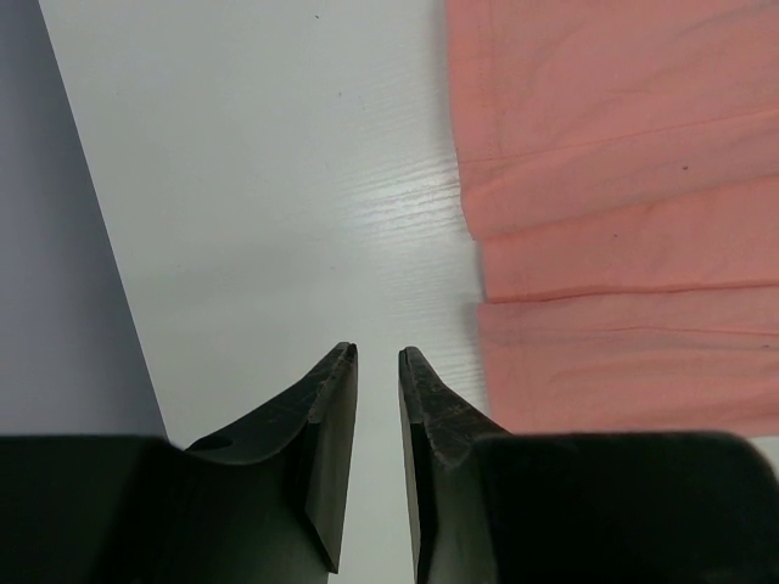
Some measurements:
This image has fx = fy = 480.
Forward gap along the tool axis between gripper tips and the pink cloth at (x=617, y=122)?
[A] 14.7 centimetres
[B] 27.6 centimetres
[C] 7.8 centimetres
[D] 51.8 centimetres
[A] 14.7 centimetres
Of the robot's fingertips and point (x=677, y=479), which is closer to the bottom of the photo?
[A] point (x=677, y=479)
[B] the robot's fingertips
[A] point (x=677, y=479)
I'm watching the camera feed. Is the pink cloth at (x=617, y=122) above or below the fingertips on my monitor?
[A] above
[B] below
[A] above
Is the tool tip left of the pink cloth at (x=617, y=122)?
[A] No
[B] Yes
[B] Yes
